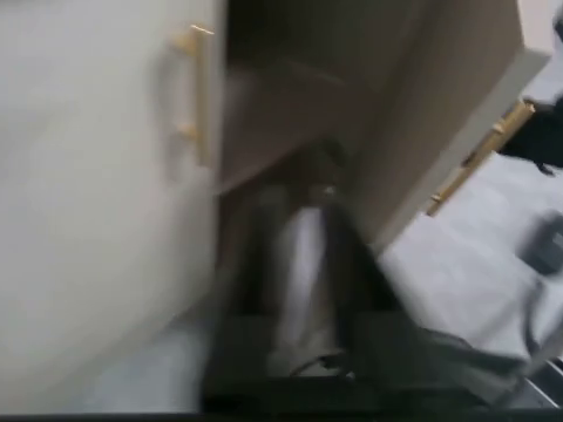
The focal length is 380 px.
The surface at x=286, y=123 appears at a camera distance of 644 mm.
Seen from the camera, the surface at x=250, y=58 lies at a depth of 738 mm.
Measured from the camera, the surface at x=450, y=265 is 1018 mm away.
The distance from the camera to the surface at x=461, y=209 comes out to 1133 mm.
